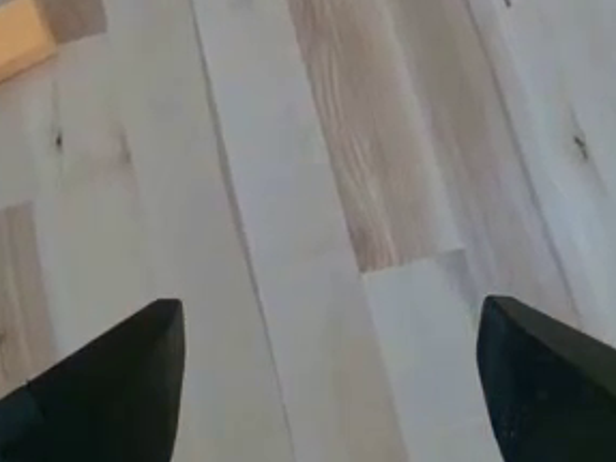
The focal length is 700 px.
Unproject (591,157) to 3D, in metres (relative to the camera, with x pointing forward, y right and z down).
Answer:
(0.294, 0.117, -0.030)

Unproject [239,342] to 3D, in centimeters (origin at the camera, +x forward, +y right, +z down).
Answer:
(29.5, -3.0, 4.7)

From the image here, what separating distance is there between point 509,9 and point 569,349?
256 mm

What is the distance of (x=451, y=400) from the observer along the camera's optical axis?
0.924ft

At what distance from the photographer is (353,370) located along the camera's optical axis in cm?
28.8

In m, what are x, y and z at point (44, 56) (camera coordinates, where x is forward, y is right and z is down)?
(0.327, -0.128, -0.084)

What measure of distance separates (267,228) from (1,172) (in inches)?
5.22

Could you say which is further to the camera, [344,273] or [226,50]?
[226,50]

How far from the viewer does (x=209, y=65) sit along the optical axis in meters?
0.321

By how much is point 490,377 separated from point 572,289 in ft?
0.652

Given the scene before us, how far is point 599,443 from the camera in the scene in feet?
0.247

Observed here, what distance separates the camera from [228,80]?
1.044ft

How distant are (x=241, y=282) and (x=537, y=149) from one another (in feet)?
0.450

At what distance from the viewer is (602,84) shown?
0.979 feet

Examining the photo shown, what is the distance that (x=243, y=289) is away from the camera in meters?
0.299

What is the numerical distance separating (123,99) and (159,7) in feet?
0.161

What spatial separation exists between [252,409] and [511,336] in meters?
0.211

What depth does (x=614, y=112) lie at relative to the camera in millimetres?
296

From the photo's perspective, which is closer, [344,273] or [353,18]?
[344,273]

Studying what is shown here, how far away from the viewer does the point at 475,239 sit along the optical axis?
29.2cm
